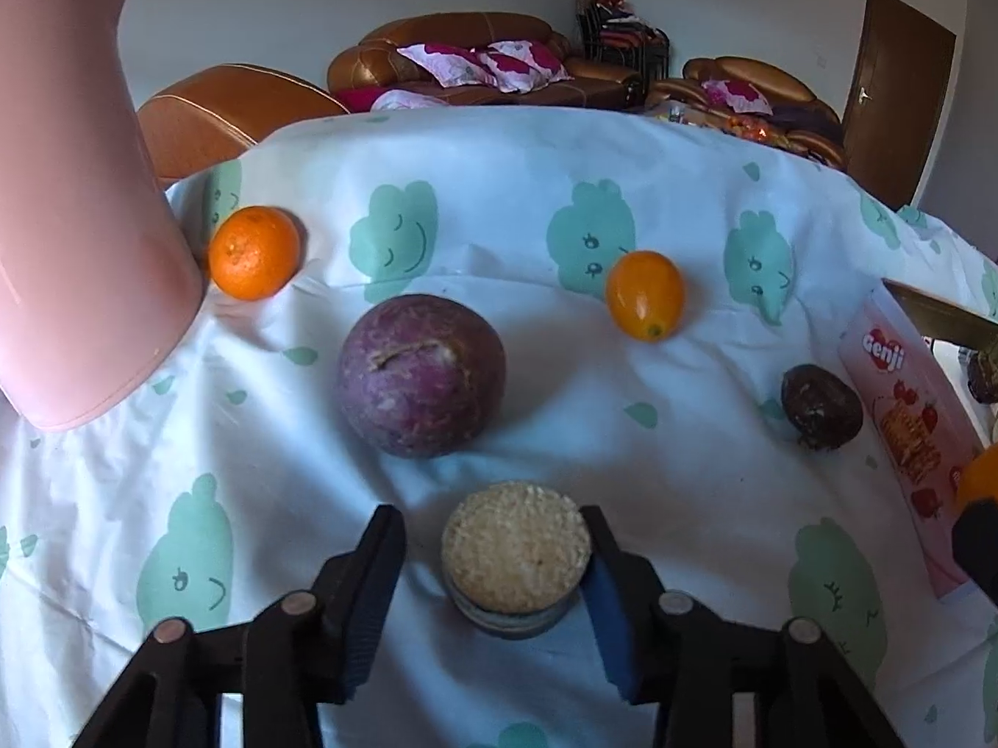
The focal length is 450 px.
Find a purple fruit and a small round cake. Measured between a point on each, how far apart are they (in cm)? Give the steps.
Purple fruit: pixel (421, 375), depth ≈ 11.1 cm
Small round cake: pixel (515, 557), depth ≈ 10.0 cm
Difference in the image plane ≈ 4.8 cm
Depth difference = 11.1 − 10.0 = 1.1 cm
Total distance = √(difference in the image plane² + depth difference²) = √(4.8² + 1.1²) = 4.9 cm
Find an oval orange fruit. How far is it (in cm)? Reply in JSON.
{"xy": [644, 293], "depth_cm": 16.5}
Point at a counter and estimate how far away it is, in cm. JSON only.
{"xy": [545, 145], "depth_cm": 19.5}
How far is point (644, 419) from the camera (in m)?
0.154
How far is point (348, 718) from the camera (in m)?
0.087
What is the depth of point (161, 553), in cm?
11.2
